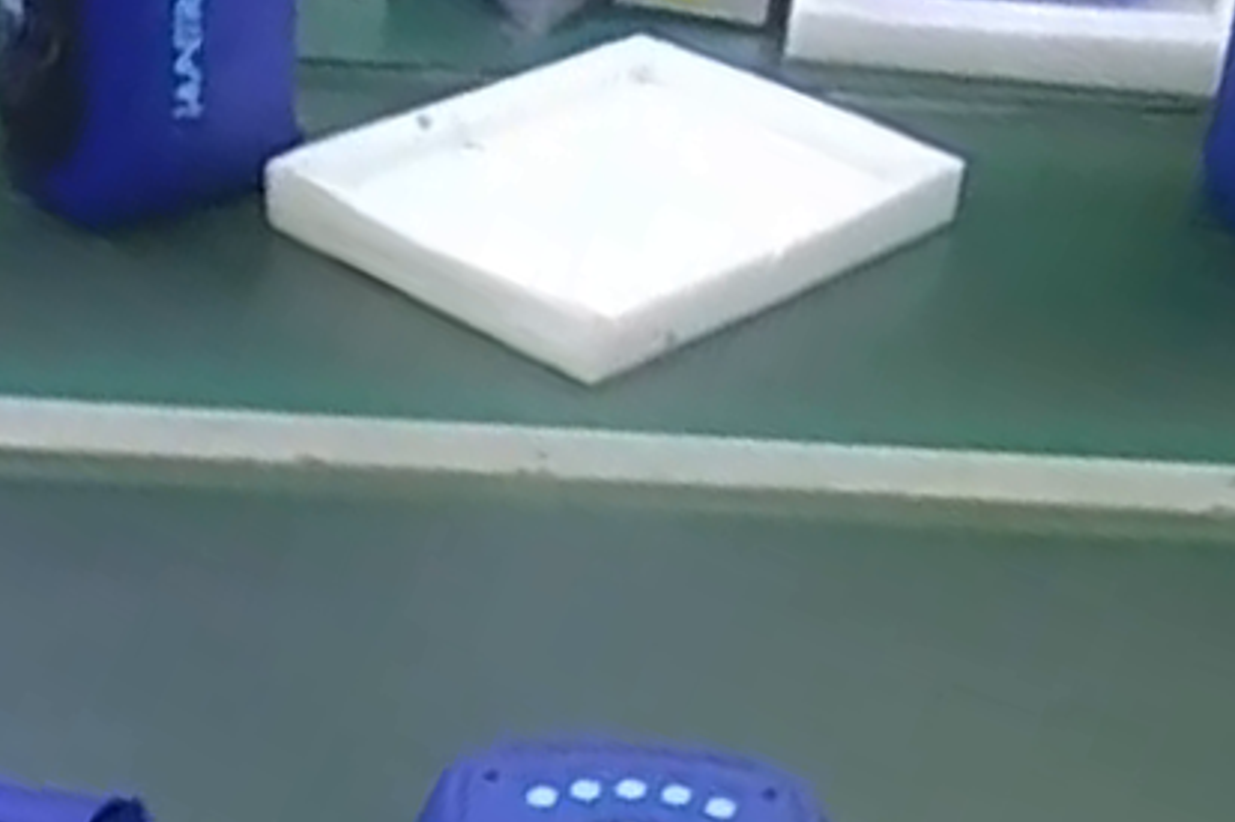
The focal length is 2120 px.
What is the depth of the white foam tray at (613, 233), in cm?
132.8
